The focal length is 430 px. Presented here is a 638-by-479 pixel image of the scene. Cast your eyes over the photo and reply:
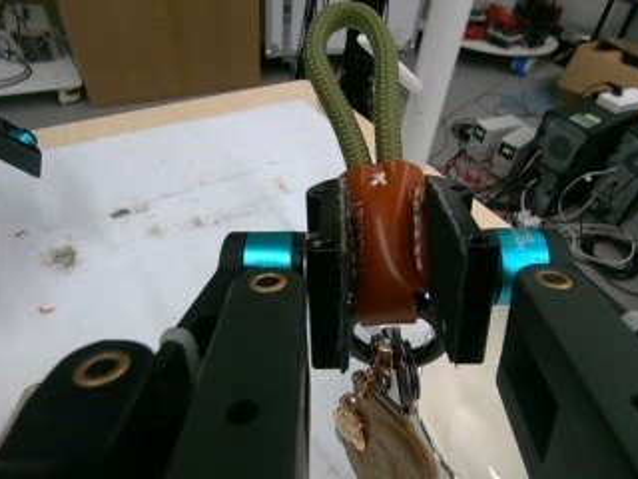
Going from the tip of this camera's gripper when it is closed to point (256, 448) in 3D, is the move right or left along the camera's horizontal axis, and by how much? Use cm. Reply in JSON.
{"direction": "left", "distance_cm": 2.3}

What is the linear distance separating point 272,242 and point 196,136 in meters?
0.478

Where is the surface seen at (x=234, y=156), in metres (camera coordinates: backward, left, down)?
(-0.505, 0.096, -0.095)

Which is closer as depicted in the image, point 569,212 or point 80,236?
point 80,236

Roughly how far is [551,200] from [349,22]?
1532mm

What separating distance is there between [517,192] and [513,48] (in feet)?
4.555

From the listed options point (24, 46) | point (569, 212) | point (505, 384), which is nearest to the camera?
point (505, 384)

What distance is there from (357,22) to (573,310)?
102mm

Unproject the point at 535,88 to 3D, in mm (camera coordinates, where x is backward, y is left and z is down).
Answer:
(-2391, -1241, -865)

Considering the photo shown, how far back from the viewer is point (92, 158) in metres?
0.482

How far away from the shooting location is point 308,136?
551 mm

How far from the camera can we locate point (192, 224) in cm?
41.5

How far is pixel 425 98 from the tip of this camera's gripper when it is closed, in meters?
0.157

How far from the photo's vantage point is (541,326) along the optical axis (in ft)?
0.196

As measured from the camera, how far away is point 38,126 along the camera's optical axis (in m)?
1.723

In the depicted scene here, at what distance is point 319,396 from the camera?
294mm

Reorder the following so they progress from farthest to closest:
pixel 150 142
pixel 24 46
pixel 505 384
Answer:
1. pixel 24 46
2. pixel 150 142
3. pixel 505 384

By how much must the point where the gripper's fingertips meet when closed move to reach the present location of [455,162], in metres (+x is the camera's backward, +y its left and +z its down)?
(-1.638, -0.547, -0.323)

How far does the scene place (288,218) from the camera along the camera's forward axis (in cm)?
43.0

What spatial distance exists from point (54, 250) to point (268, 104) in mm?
347

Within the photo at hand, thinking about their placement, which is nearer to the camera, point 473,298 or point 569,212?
point 473,298

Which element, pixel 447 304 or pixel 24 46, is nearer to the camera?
pixel 447 304

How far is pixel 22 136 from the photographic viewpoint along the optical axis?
339 millimetres

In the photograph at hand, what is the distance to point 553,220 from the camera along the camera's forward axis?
4.863ft

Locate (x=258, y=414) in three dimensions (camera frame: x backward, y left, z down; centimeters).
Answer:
(-4.7, 0.6, 1.9)

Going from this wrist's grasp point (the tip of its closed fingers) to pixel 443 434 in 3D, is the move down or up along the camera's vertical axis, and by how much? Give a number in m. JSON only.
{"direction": "down", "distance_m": 0.114}

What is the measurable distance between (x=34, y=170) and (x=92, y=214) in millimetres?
79
